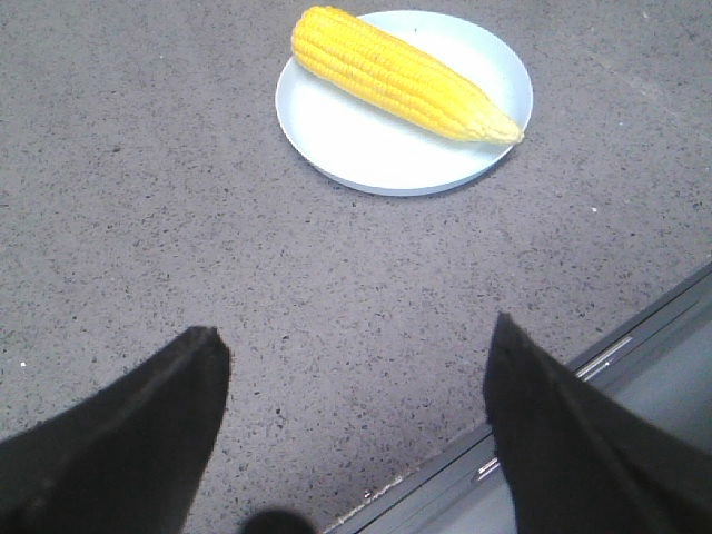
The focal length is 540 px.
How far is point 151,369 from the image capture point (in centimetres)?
9.2

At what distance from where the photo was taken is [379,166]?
1.221 feet

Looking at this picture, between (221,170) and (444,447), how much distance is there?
9.20 inches

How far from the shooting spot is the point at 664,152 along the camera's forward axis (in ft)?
1.23

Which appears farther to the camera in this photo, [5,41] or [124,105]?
[5,41]

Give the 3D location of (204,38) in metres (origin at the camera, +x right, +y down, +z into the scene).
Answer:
(-0.130, -0.173, 0.467)

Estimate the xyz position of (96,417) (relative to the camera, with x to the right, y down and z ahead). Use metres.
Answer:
(-0.037, 0.025, 0.077)

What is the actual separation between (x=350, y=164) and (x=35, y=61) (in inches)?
11.67

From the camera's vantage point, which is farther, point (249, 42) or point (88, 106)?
point (249, 42)

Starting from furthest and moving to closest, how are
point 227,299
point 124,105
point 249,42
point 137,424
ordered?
1. point 249,42
2. point 124,105
3. point 227,299
4. point 137,424

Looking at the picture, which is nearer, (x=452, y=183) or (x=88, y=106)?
(x=452, y=183)

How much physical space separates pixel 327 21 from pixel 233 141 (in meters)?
0.11

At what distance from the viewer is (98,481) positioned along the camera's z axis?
0.07 meters

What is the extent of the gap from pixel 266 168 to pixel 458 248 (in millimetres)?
145

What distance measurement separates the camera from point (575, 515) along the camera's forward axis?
0.08 meters

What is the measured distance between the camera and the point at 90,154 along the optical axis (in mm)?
400

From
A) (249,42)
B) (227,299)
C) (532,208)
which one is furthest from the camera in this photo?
(249,42)

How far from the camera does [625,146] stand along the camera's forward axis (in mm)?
379

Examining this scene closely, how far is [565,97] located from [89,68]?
1.245 ft

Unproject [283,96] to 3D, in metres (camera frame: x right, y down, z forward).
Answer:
(-0.054, -0.106, 0.397)

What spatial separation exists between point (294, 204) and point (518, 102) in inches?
6.89

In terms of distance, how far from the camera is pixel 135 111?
421 millimetres

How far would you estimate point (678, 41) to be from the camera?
0.43 meters
